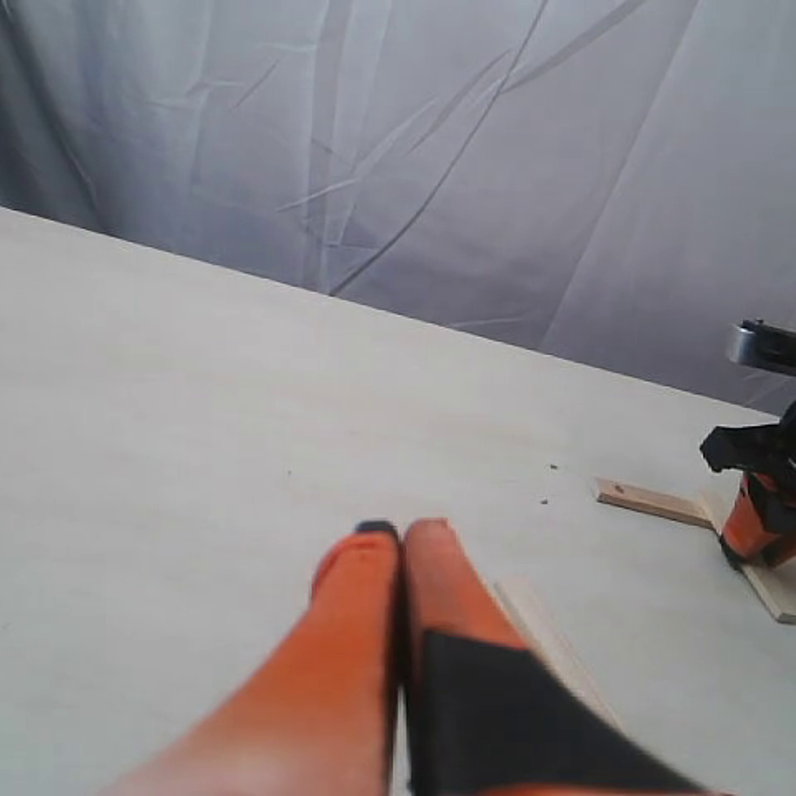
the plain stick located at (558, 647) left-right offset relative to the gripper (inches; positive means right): +3.2
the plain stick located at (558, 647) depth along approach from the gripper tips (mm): 238
